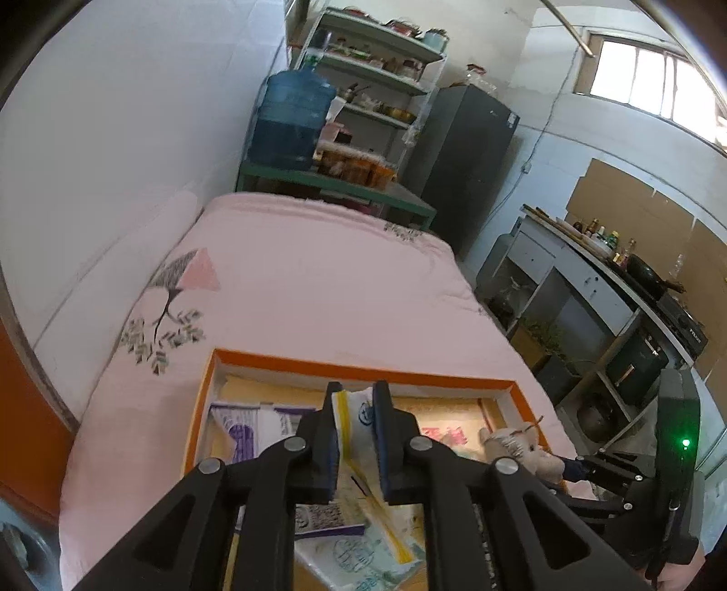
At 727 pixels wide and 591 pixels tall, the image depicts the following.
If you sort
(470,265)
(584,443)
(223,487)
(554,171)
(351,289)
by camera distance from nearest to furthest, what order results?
(223,487), (351,289), (584,443), (554,171), (470,265)

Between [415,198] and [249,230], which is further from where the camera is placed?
[415,198]

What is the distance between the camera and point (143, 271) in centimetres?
25.3

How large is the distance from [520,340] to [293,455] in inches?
58.22

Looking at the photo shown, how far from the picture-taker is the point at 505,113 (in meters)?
1.508

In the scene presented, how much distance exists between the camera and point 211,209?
1.473 ft

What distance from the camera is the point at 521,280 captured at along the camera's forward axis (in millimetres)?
1410

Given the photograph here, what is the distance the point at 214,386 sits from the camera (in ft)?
0.574

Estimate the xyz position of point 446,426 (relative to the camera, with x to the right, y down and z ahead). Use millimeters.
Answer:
(78, 100, 232)

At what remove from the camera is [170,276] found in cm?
26.7

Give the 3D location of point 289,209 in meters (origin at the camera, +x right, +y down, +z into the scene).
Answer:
(-0.139, -0.207, 0.500)

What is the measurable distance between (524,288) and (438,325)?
4.292 ft

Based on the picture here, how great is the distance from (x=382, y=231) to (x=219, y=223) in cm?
33.1

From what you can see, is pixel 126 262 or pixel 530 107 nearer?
pixel 126 262

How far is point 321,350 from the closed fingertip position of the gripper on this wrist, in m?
0.140

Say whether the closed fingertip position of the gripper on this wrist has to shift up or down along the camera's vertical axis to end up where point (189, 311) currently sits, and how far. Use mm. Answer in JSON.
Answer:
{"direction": "up", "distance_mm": 40}

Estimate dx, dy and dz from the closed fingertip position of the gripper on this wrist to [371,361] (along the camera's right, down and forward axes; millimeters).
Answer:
(11, 10, 145)

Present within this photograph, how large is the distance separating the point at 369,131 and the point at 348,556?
242.7cm

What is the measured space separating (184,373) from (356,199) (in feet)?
5.704

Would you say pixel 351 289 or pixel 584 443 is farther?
pixel 584 443

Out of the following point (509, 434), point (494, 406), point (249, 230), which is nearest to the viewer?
point (509, 434)

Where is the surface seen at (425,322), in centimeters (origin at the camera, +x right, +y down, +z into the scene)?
(8.7, 0.7, 37.0)

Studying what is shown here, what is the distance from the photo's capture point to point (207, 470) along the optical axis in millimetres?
63

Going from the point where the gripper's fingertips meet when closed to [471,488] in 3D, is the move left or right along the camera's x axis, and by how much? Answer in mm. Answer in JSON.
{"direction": "right", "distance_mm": 31}

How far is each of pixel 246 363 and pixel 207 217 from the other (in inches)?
14.25

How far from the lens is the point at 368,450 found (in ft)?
0.341

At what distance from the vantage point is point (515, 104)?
1.711m
